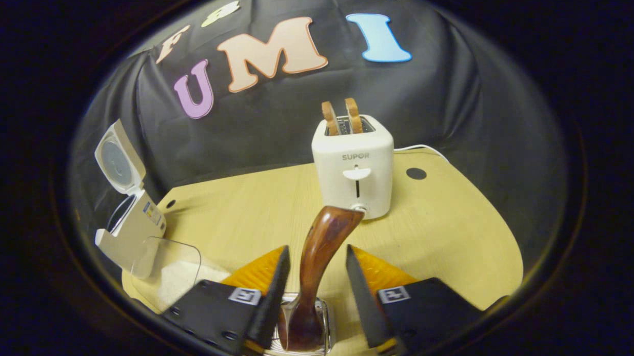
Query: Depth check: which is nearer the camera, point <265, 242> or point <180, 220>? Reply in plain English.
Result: The nearer one is point <265, 242>.
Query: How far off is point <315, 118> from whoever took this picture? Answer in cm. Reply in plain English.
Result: About 52.1 centimetres from the camera.
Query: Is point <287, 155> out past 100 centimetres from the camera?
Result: no
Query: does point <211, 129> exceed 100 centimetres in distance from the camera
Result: no
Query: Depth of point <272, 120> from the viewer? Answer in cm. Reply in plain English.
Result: Maybe 52.8 centimetres.
